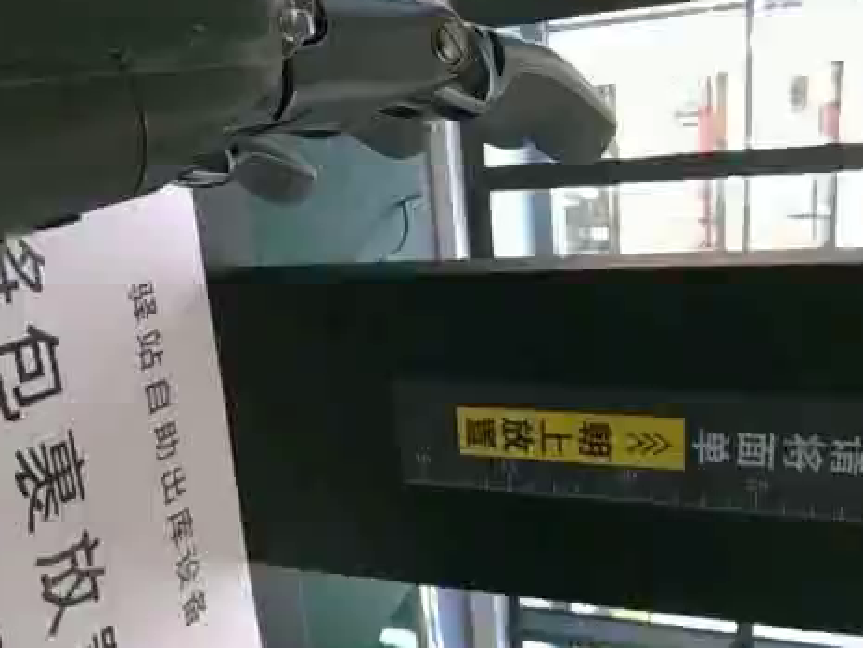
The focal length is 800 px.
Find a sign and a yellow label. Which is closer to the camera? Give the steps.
Sign: pixel (802, 459), depth ≈ 25.0 cm
Yellow label: pixel (566, 437), depth ≈ 27.8 cm
Comparison: 25.0 < 27.8
Answer: sign
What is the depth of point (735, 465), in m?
0.258
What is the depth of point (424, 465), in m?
0.304
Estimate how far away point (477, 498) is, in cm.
29.9
